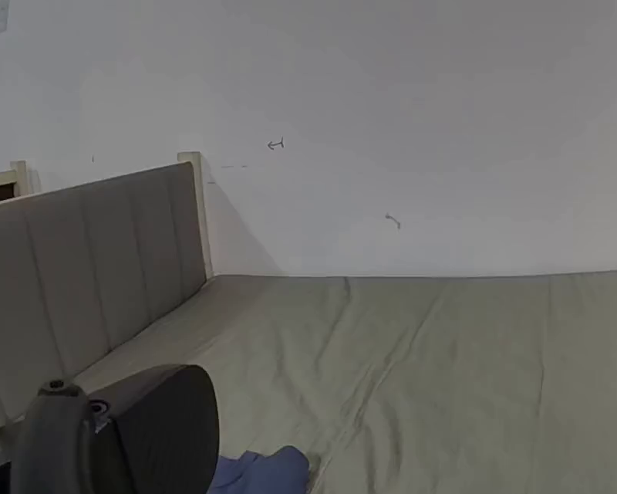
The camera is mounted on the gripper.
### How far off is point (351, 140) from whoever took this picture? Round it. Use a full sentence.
The picture puts point (351, 140) at a depth of 118 cm.

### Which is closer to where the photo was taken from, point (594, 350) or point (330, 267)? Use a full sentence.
Comparing point (594, 350) with point (330, 267), the nearer to the camera is point (594, 350).

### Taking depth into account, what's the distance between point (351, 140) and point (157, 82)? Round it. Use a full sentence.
A string stretched from point (351, 140) to point (157, 82) would measure 66 cm.

